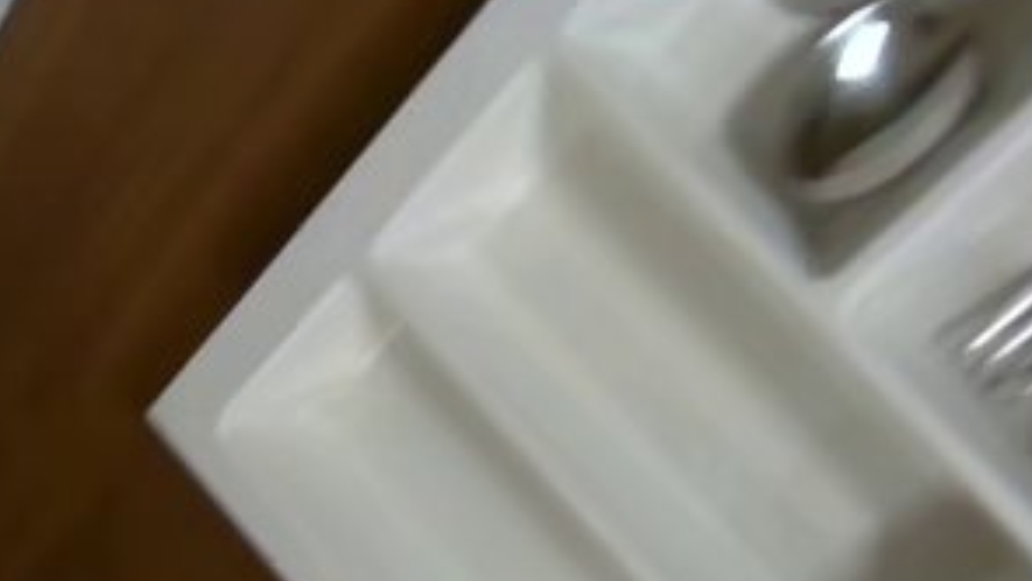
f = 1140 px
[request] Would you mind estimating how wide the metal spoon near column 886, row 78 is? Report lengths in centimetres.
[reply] About 4.7 cm
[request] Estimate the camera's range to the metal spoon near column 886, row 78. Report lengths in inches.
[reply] About 11.8 in
